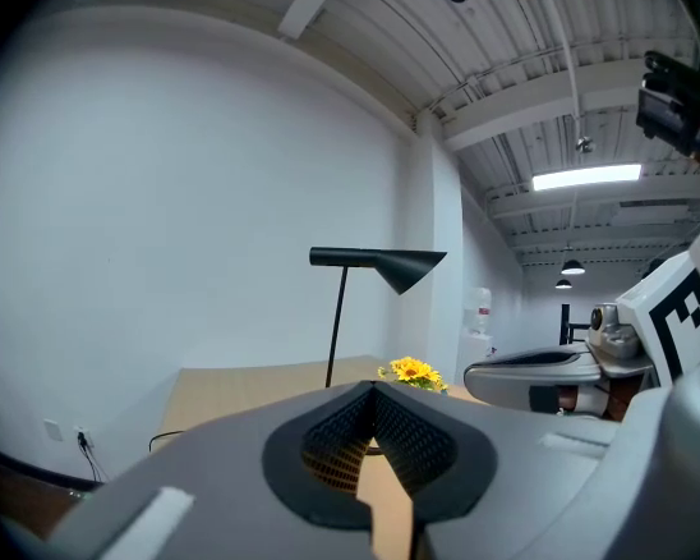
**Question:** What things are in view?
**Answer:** Desk lamp, yellow flowers, table, robot grippers, water cooler, ceiling lights

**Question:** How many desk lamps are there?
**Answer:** There is one desk lamp.

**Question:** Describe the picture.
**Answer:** A gripper's jaws point toward a table with a black desk lamp and yellow flowers, in a white-walled room with an exposed ceiling.

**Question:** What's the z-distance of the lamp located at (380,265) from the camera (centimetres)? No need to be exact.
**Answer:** 41

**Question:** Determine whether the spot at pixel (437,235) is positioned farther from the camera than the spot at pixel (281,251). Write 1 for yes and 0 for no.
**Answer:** 1

